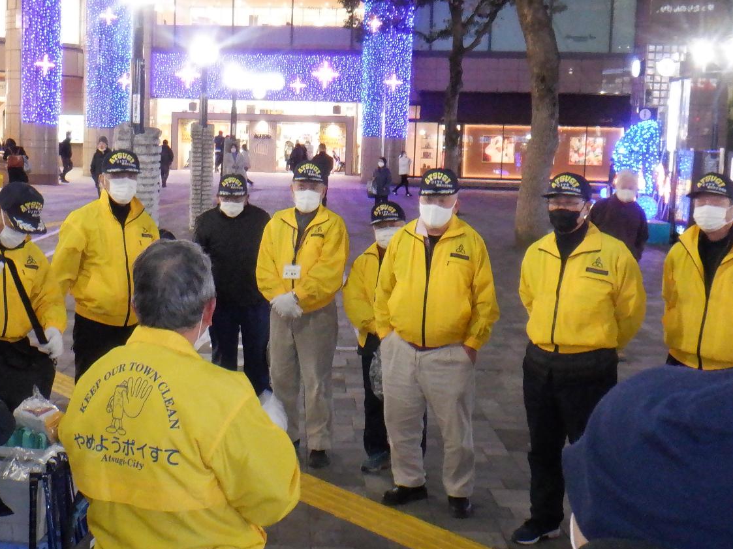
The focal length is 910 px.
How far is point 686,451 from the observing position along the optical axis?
4.42 feet

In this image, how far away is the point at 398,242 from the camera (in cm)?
549

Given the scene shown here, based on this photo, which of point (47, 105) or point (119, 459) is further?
point (47, 105)

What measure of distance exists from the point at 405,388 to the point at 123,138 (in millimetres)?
8155

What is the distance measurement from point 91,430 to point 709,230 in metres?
4.01

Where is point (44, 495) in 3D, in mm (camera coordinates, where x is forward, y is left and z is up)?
(3091, 1114, -766)

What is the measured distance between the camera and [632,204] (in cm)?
1030

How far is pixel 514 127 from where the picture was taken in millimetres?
40258

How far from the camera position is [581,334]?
492 centimetres

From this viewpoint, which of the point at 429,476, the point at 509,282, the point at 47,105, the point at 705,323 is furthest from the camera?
the point at 47,105

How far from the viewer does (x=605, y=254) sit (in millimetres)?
4999

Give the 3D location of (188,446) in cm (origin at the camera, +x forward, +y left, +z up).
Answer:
(225, 44, -43)

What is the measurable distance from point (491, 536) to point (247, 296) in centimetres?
250

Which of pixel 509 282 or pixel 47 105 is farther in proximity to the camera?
pixel 47 105

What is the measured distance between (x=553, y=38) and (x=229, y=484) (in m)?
17.0

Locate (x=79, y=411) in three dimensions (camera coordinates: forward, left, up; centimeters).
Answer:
(242, 78, -37)

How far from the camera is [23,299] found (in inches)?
192

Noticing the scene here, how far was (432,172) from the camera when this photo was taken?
18.1ft

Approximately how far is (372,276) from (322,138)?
1492 inches

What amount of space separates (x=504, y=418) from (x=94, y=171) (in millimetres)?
18274

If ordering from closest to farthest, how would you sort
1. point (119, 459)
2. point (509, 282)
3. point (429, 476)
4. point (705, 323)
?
point (119, 459) < point (705, 323) < point (429, 476) < point (509, 282)

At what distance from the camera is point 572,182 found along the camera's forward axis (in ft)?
16.8

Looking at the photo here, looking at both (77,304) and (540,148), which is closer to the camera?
(77,304)
